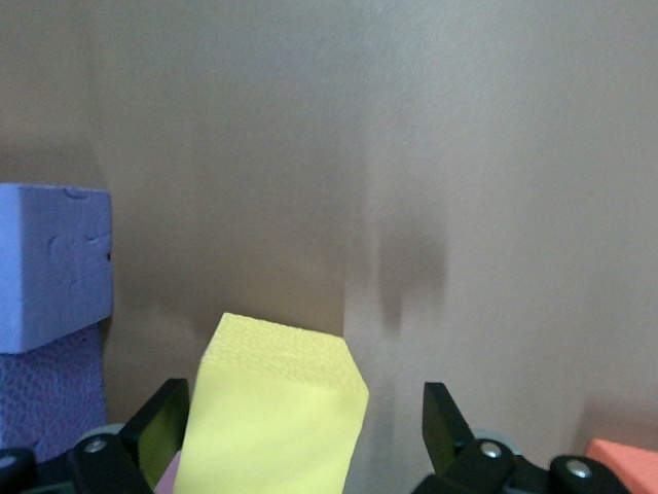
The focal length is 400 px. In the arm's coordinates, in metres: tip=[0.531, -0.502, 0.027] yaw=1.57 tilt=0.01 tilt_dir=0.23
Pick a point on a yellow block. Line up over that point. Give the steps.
Yellow block: at (278, 412)
Going straight down, the gripper lands at: (307, 402)
Offset right in the image ≈ -0.007 m
Offset up in the image ≈ 0.014 m (as if seen from straight overhead; perspective puts the point's pixel below the landing spot)
Image right, in the arm's axes = (cos(yaw), sin(yaw)) = (cos(1.57), sin(1.57)) = (0.001, 1.000)
Image up, in the arm's axes = (-sin(yaw), cos(yaw)) = (-1.000, 0.001)
Move = offset right · image right + offset up · image up = -0.007 · (0.001, 1.000) + 0.014 · (-1.000, 0.001) = (-0.014, -0.007) m
New position = tip + move = (0.531, -0.502) + (-0.014, -0.007) = (0.517, -0.509) m
Distance to move = √((-0.014)² + (-0.007)²) = 0.016 m
Lined up to begin with (within 0.02 m)? 0.016 < 0.02, so yes
